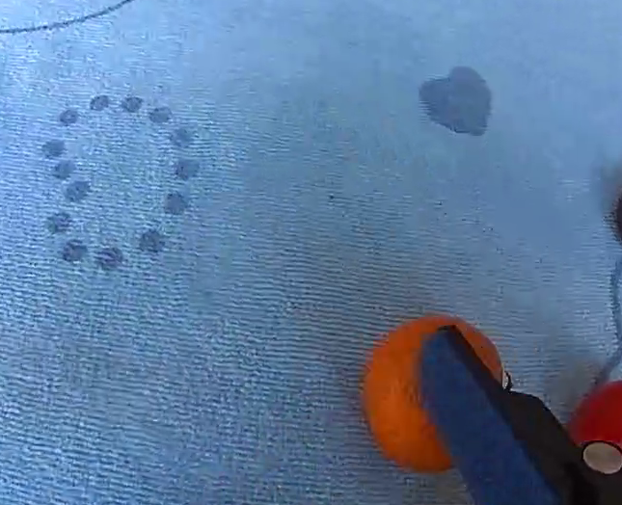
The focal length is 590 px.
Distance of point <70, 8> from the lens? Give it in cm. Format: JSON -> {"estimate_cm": 21.1}
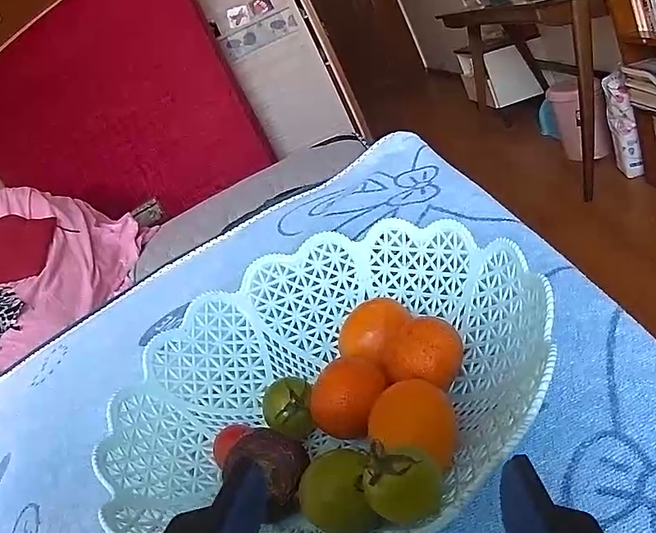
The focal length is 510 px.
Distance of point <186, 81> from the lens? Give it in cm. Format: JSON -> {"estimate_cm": 289.5}
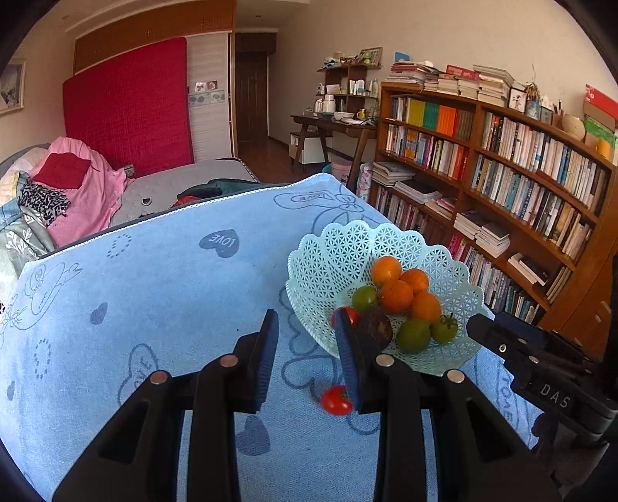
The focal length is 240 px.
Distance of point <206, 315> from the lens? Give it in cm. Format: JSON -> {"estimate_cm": 24.7}
